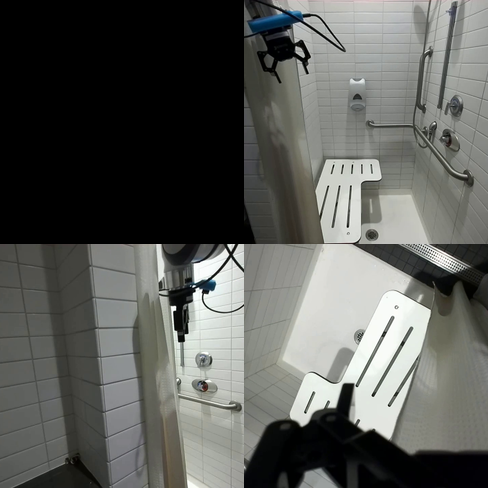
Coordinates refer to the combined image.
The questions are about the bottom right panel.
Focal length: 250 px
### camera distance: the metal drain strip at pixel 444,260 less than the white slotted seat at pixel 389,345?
No.

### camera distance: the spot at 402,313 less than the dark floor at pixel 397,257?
Yes.

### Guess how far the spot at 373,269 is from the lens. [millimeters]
Approximately 1498mm.

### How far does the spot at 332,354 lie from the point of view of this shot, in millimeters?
Approximately 1748mm.

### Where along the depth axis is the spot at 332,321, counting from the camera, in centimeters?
Approximately 167.2cm.

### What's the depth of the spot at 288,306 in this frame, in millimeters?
Approximately 1542mm.

